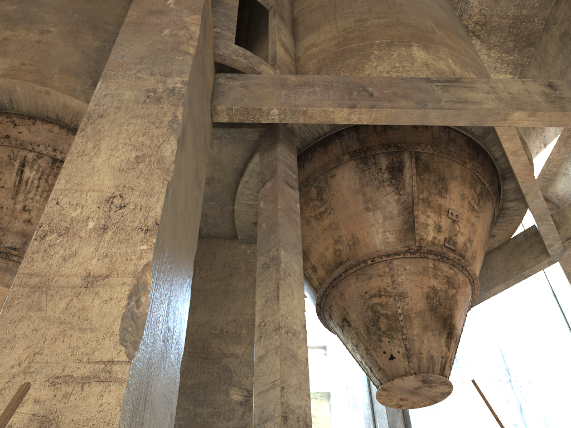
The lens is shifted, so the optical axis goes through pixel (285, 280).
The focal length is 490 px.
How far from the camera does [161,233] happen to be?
2646 millimetres

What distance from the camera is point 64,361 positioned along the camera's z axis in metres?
2.04

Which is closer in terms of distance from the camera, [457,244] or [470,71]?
[457,244]

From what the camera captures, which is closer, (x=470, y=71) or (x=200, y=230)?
(x=470, y=71)

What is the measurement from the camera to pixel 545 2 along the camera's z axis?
9696 mm

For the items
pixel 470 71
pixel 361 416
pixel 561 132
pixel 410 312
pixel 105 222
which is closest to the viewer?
pixel 105 222

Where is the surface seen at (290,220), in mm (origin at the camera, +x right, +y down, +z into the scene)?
(52, -580, 4793)

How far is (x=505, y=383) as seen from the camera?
4739 centimetres

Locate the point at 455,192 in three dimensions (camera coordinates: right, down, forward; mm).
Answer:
(1967, -1016, 5677)

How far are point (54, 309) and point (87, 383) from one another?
44cm

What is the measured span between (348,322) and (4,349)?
13.2 feet

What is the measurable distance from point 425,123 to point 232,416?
3.82 meters

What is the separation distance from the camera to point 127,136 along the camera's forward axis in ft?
10.00

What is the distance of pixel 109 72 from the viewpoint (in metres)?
3.53

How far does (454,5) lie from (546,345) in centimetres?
4536

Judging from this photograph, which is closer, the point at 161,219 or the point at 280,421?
the point at 161,219

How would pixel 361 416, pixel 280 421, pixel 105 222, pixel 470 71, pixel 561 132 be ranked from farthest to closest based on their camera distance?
pixel 361 416
pixel 561 132
pixel 470 71
pixel 280 421
pixel 105 222

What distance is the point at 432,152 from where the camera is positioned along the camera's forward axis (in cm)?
567

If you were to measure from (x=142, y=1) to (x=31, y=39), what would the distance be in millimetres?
2380

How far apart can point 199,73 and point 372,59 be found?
2619 mm

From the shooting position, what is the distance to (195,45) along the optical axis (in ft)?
12.7

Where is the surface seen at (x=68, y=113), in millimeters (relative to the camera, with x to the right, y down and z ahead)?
(-2478, -1905, 5592)

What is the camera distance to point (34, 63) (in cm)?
554
